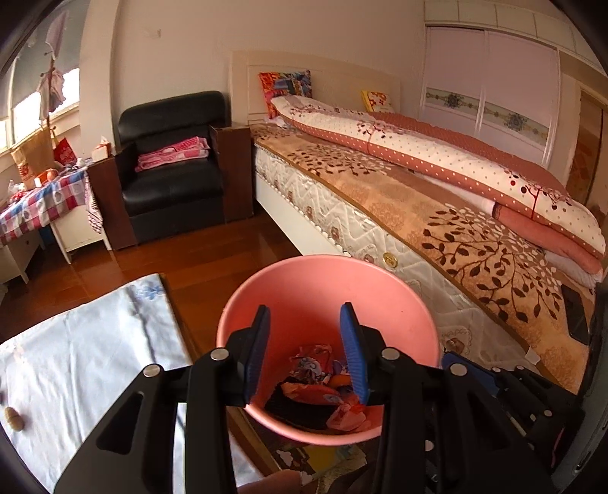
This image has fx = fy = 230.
I'd like to know how much farther the point at column 108, row 260 is than the point at column 477, row 362 from where the camera is. In centimeters, please.
64.9
Depth to the point at column 298, row 443, please. In centimeters, please.
28.8
farther from camera: the point at column 393, row 392 or the point at column 151, row 173?
point at column 151, row 173
